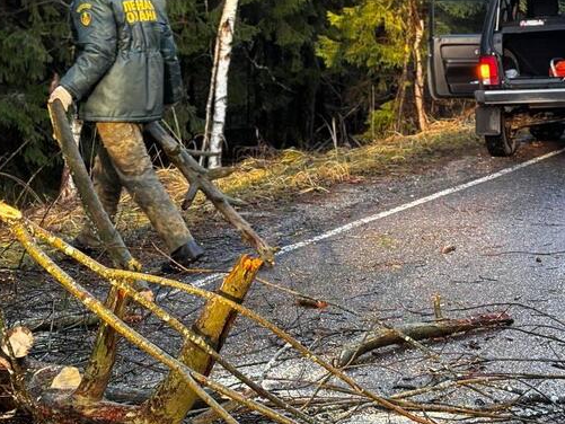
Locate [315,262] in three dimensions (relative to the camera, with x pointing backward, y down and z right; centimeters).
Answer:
(-830, 33, 21)

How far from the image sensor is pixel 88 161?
67.5 feet

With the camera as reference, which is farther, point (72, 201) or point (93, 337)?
point (72, 201)

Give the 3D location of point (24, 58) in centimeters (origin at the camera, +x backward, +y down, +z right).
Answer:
(-1896, -237, -398)

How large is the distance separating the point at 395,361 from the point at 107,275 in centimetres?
259

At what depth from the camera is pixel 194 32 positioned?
883 inches

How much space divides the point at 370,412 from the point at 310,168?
718 cm

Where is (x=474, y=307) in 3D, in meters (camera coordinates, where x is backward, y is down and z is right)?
(-6.96, 0.52, 1.04)

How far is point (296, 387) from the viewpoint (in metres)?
4.61

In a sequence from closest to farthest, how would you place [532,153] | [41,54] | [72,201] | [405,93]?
[72,201] < [532,153] < [41,54] < [405,93]

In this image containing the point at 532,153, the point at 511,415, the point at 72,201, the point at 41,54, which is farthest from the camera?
the point at 41,54

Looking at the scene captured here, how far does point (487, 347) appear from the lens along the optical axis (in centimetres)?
614

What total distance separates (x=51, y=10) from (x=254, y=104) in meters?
7.65

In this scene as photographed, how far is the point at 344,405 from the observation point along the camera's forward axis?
15.5ft

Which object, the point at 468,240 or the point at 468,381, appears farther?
the point at 468,240

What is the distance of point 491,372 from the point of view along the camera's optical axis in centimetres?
557

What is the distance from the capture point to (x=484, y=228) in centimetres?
943

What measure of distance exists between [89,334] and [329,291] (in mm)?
1761

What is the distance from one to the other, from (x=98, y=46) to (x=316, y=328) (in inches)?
99.5

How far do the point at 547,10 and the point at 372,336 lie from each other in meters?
9.03

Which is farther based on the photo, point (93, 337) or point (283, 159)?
point (283, 159)

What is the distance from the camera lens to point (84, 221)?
891 centimetres

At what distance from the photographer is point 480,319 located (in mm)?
6492
